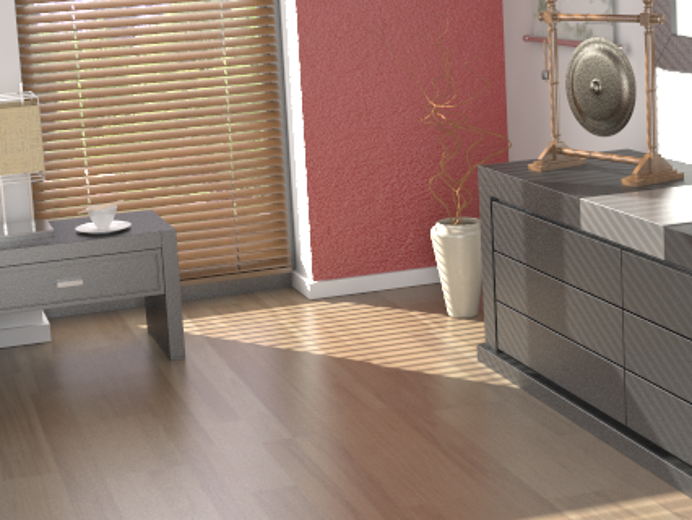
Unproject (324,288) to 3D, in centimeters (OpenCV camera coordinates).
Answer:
(-8, 10, 531)

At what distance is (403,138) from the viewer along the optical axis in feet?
17.4

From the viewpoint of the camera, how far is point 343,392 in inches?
167

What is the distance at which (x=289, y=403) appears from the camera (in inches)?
163

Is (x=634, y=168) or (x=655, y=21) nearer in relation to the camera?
(x=655, y=21)

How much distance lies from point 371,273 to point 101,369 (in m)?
1.23

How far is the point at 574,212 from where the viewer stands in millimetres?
3772

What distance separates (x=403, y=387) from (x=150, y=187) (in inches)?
57.2

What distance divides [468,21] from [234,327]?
1.43 m

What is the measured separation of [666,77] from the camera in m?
4.32

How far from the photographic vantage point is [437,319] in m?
4.96

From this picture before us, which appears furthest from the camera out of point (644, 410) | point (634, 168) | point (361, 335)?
point (361, 335)

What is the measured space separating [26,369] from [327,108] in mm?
1442

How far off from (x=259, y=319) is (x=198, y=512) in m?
1.71

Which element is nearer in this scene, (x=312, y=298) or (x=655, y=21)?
(x=655, y=21)

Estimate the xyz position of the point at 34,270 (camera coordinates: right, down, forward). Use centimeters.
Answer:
(-96, 3, 444)

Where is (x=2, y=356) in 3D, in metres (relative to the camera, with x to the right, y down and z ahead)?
(-1.14, 0.32, 4.77)

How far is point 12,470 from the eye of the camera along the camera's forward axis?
3734 millimetres

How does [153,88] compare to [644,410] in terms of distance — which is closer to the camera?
[644,410]

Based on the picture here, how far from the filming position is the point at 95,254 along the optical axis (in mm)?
4479

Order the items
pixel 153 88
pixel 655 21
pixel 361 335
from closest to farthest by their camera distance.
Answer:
1. pixel 655 21
2. pixel 361 335
3. pixel 153 88

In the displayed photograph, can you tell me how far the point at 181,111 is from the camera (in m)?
5.23

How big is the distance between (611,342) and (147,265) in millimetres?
1570
